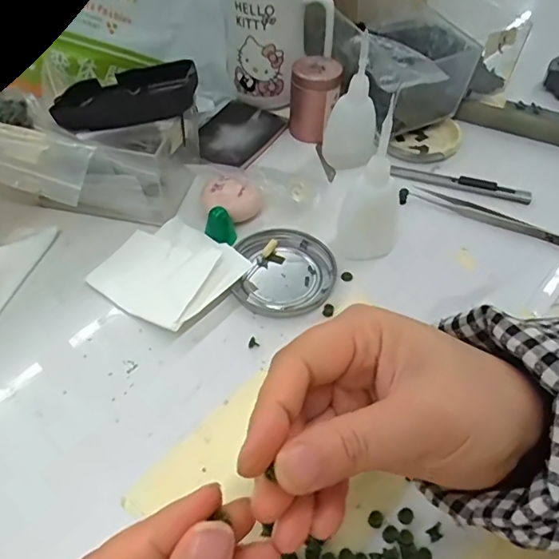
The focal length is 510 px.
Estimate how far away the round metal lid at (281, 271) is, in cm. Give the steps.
Opposite edges: (233, 285), (334, 284)
Physical size ≈ 7.5 cm
Apparent size = sqrt((334 - 233)^2 + (285 - 284)^2) = 101 px
Depth = focal length * physical size / apparent size = 510 * 7.5 / 101 = 37.9 cm
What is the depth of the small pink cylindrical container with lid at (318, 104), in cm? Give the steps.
Opposite edges: (318, 55), (312, 143)
Physical size ≈ 8.2 cm
Apparent size = sqrt((318 - 312)^2 + (143 - 55)^2) = 88 px
Depth = focal length * physical size / apparent size = 510 * 8.2 / 88 = 47.5 cm
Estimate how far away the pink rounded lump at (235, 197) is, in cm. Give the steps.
Opposite edges: (201, 199), (262, 199)
Physical size ≈ 4.9 cm
Apparent size = 262 - 201 = 61 px
Depth = focal length * physical size / apparent size = 510 * 4.9 / 61 = 41.0 cm
